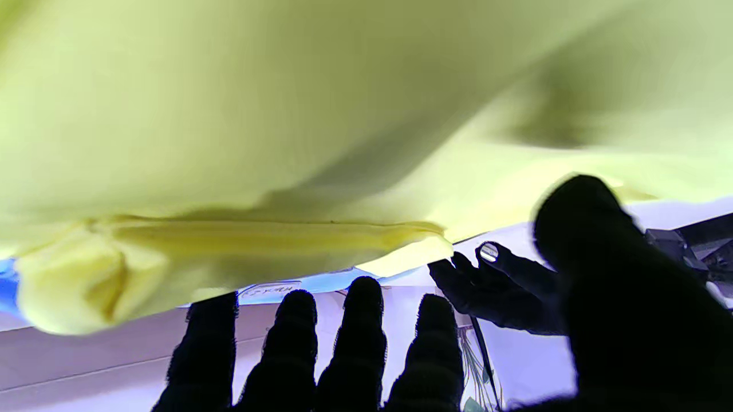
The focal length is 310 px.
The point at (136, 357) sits forty-one centimetres from the camera.
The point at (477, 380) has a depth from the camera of eighty-eight centimetres.
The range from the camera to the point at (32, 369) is thirty-four centimetres.
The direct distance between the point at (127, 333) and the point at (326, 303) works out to thirty-five centimetres.
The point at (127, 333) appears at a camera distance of forty-one centimetres.
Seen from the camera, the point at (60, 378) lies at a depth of thirty-five centimetres.
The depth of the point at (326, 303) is sixty-six centimetres.
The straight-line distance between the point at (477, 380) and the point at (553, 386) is twenty-two centimetres.
